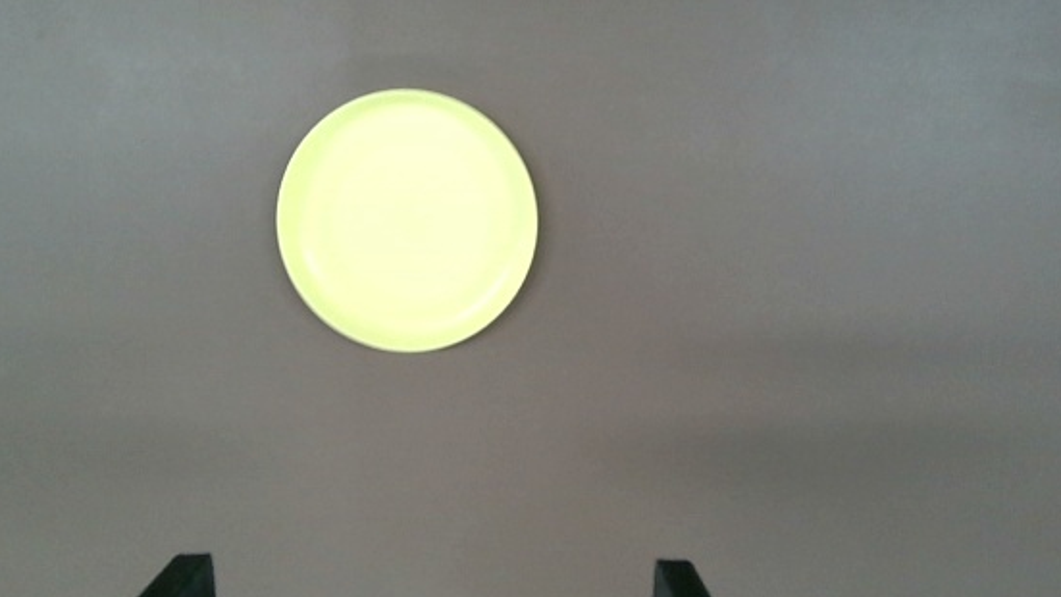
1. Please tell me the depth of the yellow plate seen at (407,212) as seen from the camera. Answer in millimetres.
541 millimetres or so.
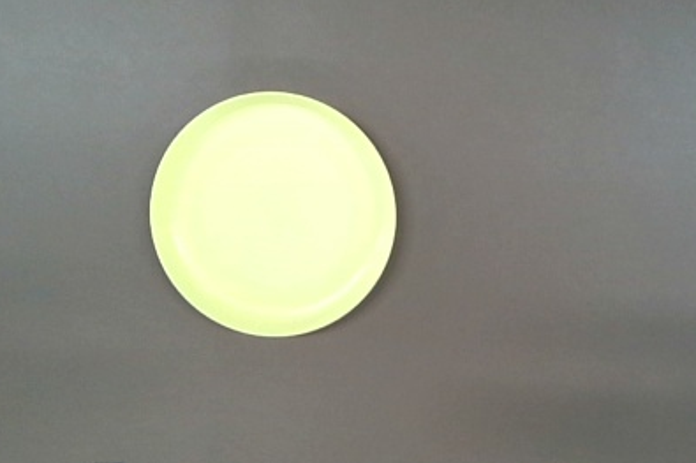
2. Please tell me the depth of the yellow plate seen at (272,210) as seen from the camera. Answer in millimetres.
526 millimetres or so.
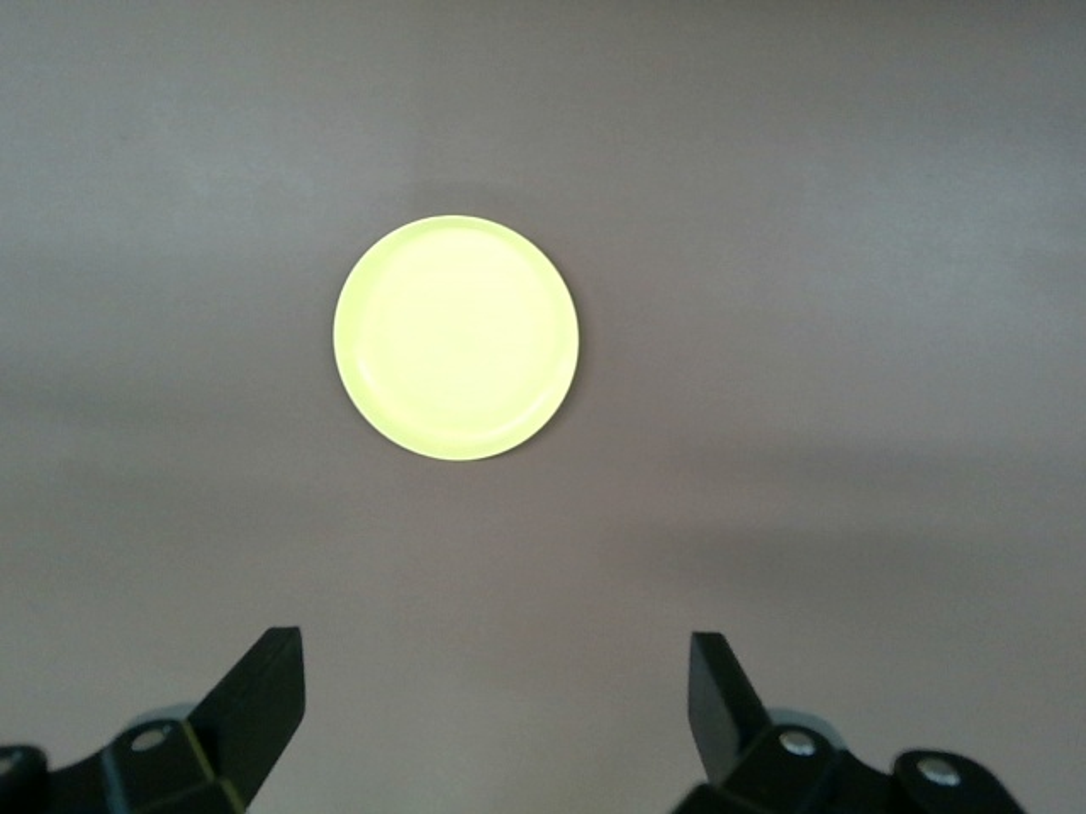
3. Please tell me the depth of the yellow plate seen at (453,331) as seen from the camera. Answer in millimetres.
509 millimetres or so.
